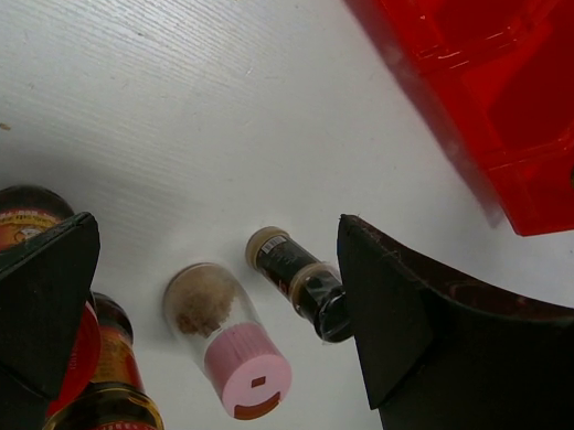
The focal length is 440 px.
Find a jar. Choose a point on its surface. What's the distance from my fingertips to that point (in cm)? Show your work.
Where the fingertips would meet: pixel (215, 223), depth ≈ 14.9 cm
Jar: pixel (209, 309), depth ≈ 29.8 cm
Forward = object depth - fingertip depth = 29.8 - 14.9 = 14.9 cm
Right of the fingertips ≈ -1.0 cm
Down from the fingertips ≈ 7.6 cm
Distance = √(forward² + right² + down²) = √(14.9² + (-1.0)² + 7.6²) = 16.8 cm
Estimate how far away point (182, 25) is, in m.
0.29
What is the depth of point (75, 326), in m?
0.13
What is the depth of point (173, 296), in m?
0.33
